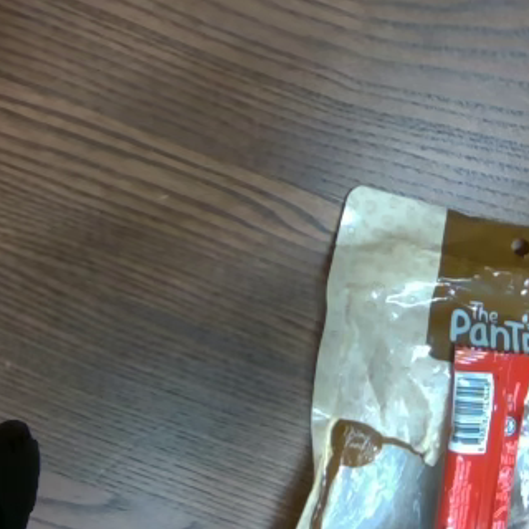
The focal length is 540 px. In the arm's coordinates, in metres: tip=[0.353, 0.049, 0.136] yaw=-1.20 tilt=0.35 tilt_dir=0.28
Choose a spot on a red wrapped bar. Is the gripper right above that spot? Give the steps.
Red wrapped bar: pixel (486, 443)
Spot straight below the gripper: (300, 302)
Offset right in the image ≈ 0.074 m
Offset up in the image ≈ -0.051 m
Image right, in the arm's axes = (cos(yaw), sin(yaw)) = (cos(-1.20), sin(-1.20)) = (0.362, -0.932)
Image up, in the arm's axes = (-sin(yaw), cos(yaw)) = (0.932, 0.362)
Move = offset right · image right + offset up · image up = 0.074 · (0.362, -0.932) + (-0.051) · (0.932, 0.362) = (-0.021, -0.087) m
Target = tip + move = (0.353, 0.049) + (-0.021, -0.087) = (0.332, -0.038) m
Length of the move = √((-0.021)² + (-0.087)²) = 0.089 m
Lined up (within 0.02 m)? 0.089 ≥ 0.02, so no
